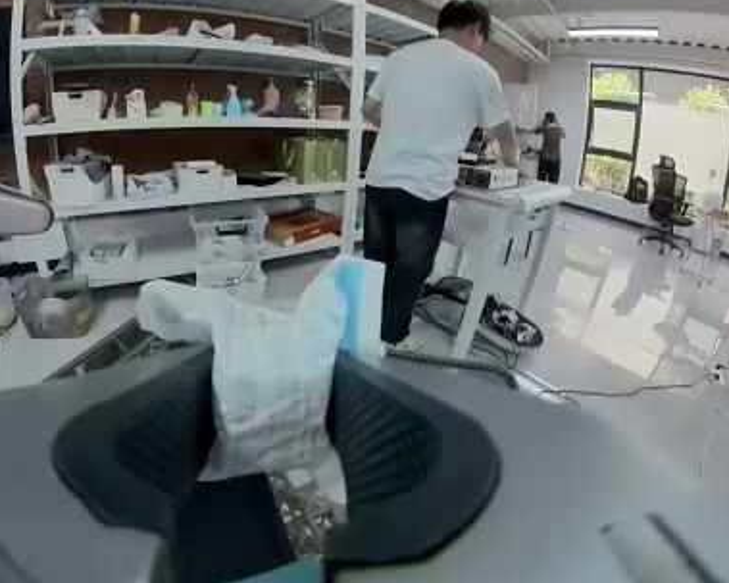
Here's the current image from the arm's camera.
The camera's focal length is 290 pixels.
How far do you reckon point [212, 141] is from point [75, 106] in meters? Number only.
1.05
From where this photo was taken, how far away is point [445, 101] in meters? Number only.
0.87
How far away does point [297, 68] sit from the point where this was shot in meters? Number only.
1.62
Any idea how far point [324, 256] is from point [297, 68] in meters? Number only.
1.44
